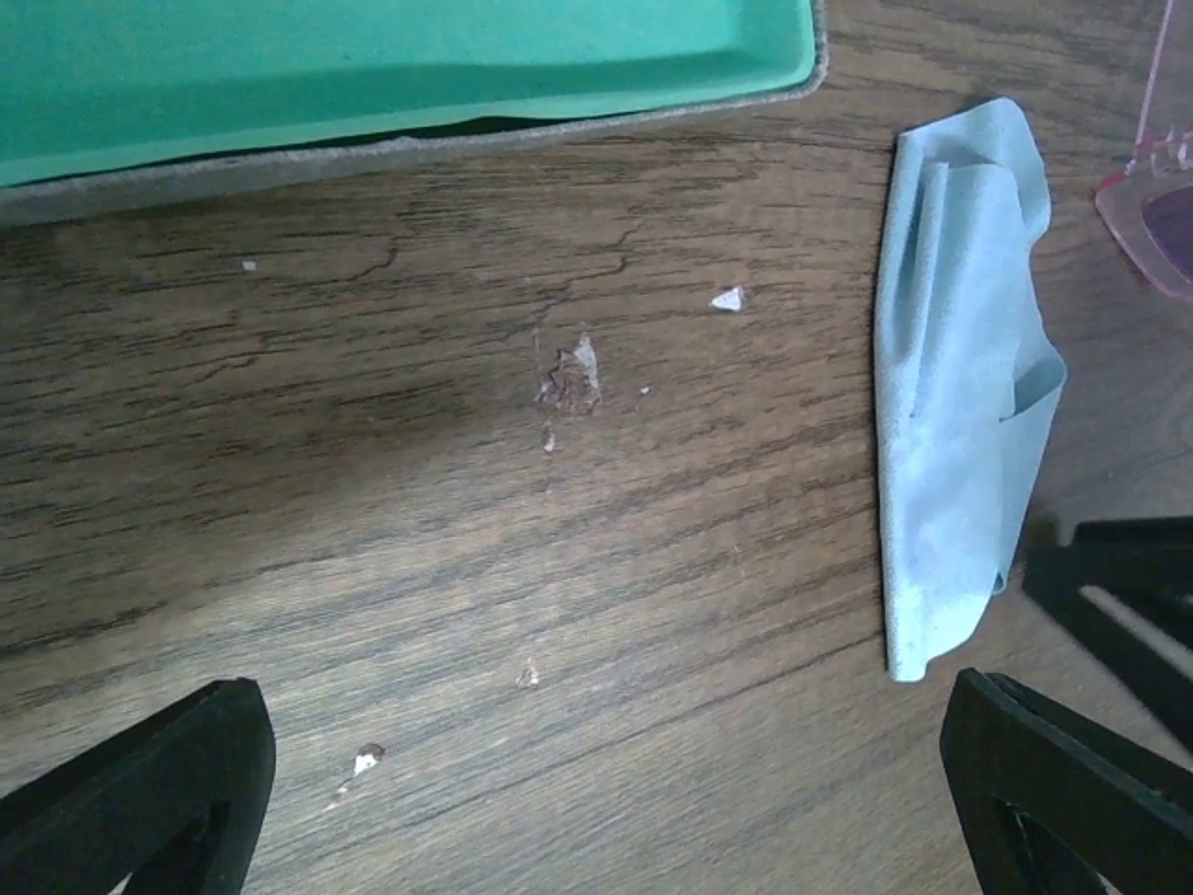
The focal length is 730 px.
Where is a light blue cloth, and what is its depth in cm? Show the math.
Position in the image: (966, 364)
Edge pixels: (962, 113), (978, 622)
Span in the image = √((978 − 962)² + (622 − 113)²) = 509 px
Actual span ≈ 14.2 cm
Depth = focal length × actual span ÷ span in the image = 730 × 14.2 ÷ 509 = 20.4 cm
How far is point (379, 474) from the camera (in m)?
0.126
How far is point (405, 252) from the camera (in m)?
0.123
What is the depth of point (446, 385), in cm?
13.0
